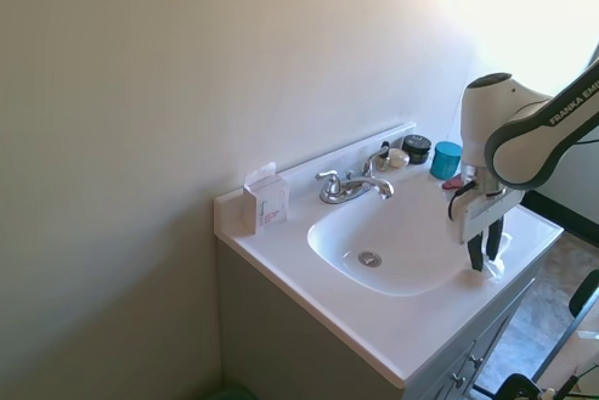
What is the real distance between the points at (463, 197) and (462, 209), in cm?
2.6
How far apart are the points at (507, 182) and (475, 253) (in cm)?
23.2
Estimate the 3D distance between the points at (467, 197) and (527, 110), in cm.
16.8
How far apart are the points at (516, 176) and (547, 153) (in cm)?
4.8
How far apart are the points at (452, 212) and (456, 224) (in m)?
0.02
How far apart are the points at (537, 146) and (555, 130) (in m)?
0.03
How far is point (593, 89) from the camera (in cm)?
56.9
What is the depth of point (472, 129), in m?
0.75
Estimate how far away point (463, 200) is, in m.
0.80
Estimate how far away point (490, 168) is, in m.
0.69
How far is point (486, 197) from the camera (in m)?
0.82
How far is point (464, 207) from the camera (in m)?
0.79
